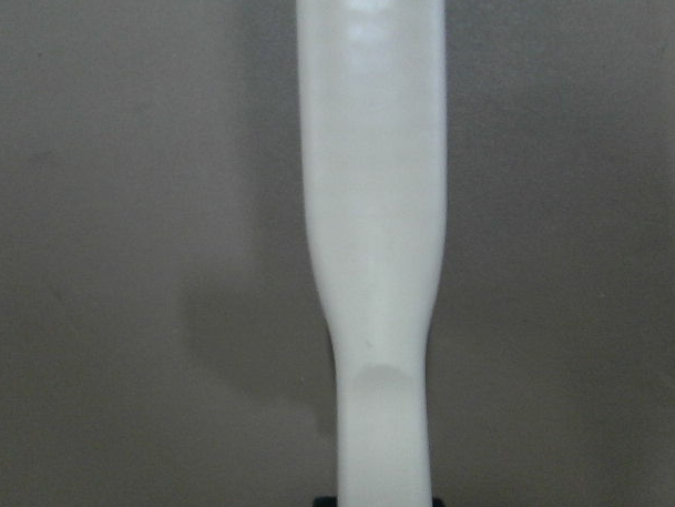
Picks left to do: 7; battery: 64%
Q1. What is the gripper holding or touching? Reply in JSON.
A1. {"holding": "unclear", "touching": "unclear", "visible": "long smooth white piece reaching the bottom edge"}

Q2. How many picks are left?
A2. There are 7 picks left to do.

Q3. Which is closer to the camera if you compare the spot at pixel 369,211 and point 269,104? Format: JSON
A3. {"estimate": "spot at pixel 369,211"}

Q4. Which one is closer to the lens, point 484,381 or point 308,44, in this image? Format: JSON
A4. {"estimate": "point 308,44"}

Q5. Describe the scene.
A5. A long, smooth, pale piece runs from the top of the view to the bottom, narrowing partway down. Behind it is a plain grey-brown surface with soft shadows. Small dark bits show on either side of it at the bottom edge.

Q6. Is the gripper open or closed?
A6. Can't tell from this view

